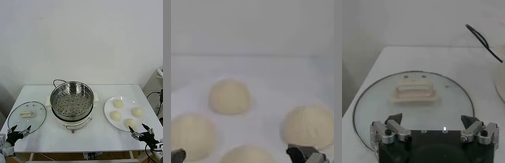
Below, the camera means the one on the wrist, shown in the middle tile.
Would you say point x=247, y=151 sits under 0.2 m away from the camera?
No.
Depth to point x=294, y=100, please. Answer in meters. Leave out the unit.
0.507
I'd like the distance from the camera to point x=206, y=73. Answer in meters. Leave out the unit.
0.612
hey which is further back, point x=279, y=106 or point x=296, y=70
point x=296, y=70
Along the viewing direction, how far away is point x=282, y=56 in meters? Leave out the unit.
0.710
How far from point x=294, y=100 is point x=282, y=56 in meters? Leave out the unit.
0.230
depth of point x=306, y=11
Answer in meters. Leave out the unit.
0.644
